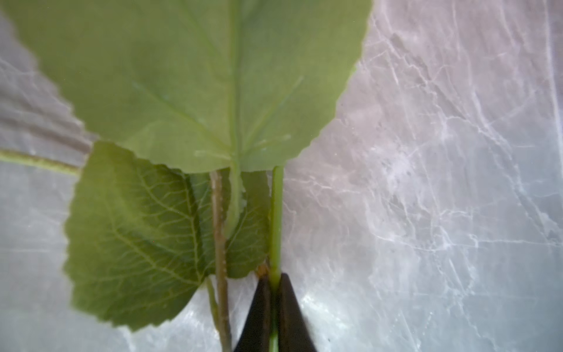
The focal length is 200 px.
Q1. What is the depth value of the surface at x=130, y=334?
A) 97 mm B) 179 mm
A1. A

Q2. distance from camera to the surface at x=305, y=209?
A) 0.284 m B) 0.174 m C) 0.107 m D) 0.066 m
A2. C

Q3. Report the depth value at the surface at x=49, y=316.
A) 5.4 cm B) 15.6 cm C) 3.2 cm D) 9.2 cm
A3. D

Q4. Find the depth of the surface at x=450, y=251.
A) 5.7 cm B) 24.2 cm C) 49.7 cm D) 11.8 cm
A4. D

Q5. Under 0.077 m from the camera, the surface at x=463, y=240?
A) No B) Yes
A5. A

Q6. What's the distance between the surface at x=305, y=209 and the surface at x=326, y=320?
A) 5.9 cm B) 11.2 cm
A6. A

